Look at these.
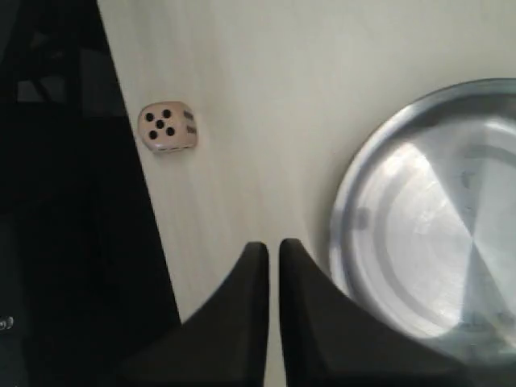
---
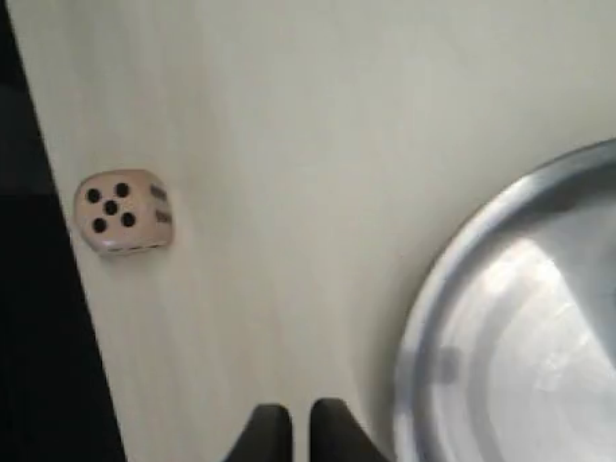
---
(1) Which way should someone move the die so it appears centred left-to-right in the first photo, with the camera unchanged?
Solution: Right
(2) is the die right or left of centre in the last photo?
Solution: Left
